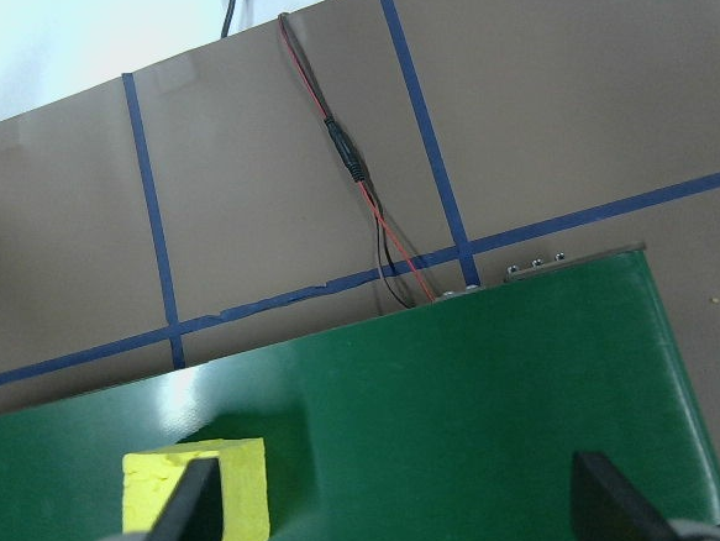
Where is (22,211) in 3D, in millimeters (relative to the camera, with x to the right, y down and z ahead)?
(-305, -53, 511)

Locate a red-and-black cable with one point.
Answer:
(367,192)

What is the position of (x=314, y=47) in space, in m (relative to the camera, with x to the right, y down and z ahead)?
(-0.038, -0.187, 0.475)

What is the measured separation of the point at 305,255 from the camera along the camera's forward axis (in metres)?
0.447

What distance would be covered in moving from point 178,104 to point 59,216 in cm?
14.5

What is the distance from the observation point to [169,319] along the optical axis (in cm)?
46.3

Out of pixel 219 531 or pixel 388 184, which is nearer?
pixel 219 531

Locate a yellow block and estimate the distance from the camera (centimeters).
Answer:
(242, 488), 32.4 centimeters

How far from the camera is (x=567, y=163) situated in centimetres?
41.6

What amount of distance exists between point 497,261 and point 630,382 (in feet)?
0.423

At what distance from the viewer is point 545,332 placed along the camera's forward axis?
330 millimetres

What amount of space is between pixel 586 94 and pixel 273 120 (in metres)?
0.244

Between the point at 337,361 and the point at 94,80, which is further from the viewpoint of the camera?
the point at 94,80

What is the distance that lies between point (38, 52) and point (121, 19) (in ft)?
0.303

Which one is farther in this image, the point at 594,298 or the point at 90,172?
the point at 90,172

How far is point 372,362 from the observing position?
1.138ft

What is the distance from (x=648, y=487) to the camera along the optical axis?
30.7 cm

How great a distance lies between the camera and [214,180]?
1.558 feet

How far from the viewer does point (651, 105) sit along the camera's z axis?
0.410m
